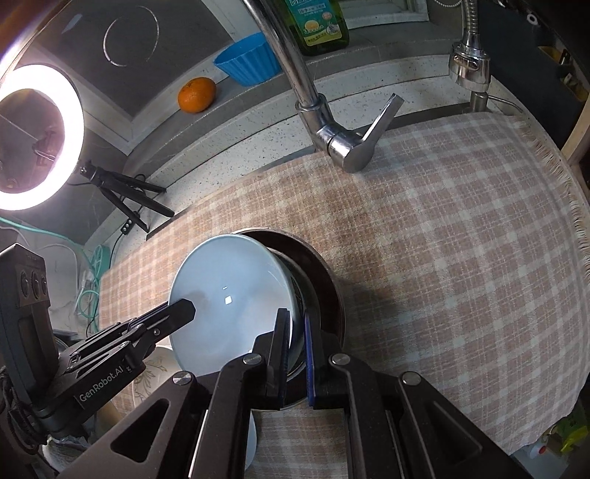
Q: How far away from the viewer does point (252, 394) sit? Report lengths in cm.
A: 7 cm
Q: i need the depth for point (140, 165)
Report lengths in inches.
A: 15 in
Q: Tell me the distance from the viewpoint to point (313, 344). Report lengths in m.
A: 0.09 m
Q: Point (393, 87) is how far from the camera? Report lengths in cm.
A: 30 cm
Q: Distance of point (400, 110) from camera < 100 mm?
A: No
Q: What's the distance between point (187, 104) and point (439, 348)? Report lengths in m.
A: 0.48 m
